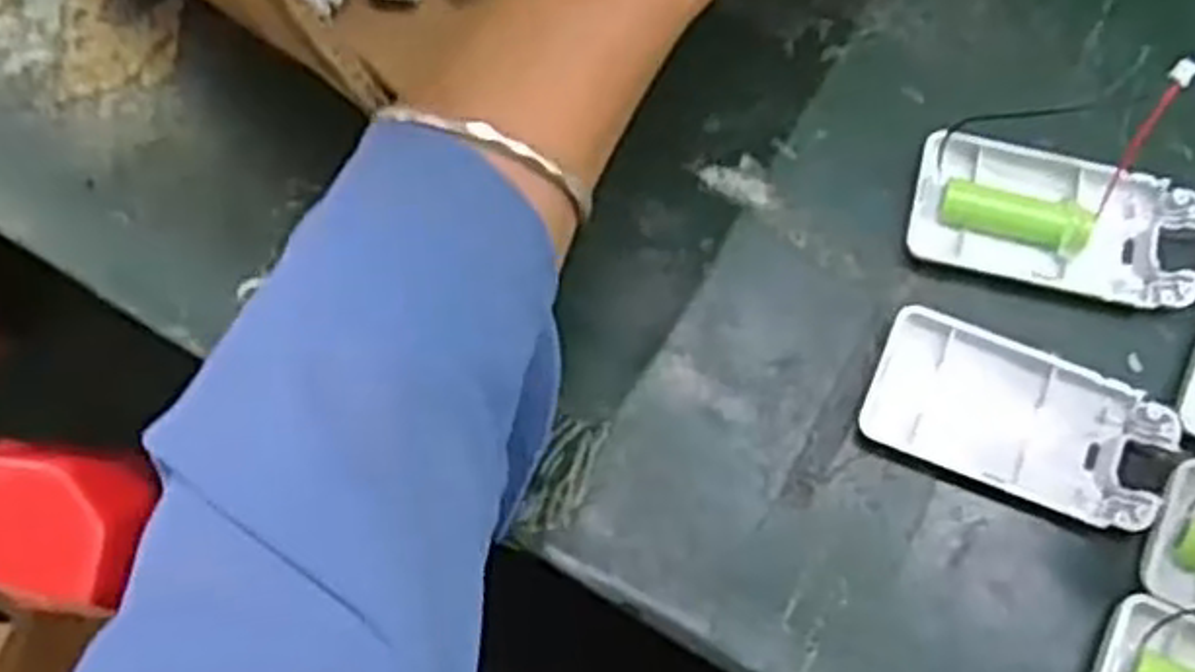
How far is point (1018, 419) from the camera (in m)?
0.372
